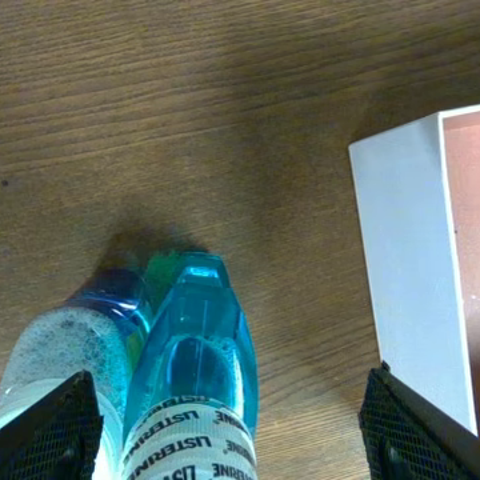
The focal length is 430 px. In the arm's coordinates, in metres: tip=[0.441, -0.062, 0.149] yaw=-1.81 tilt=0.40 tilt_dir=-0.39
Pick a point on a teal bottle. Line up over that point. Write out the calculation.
Teal bottle: at (194, 374)
Where the gripper would land: (226, 364)
Offset right in the picture: about -0.008 m
Offset up in the picture: about -0.001 m
Picture right, in the arm's axes = (cos(yaw), sin(yaw)) = (cos(-1.81), sin(-1.81)) = (-0.237, -0.972)
Picture up, in the arm's axes = (-sin(yaw), cos(yaw)) = (0.972, -0.237)
Move = offset right * picture right + offset up * picture up = -0.008 * (-0.237, -0.972) + (-0.001) * (0.972, -0.237) = (0.001, 0.008) m
Goal = tip + move = (0.441, -0.062) + (0.001, 0.008) = (0.442, -0.054) m
Length of the move = sqrt(0.001^2 + 0.008^2) = 0.008 m
Lined up before moving (within 0.02 m)? 0.008 < 0.02, so yes
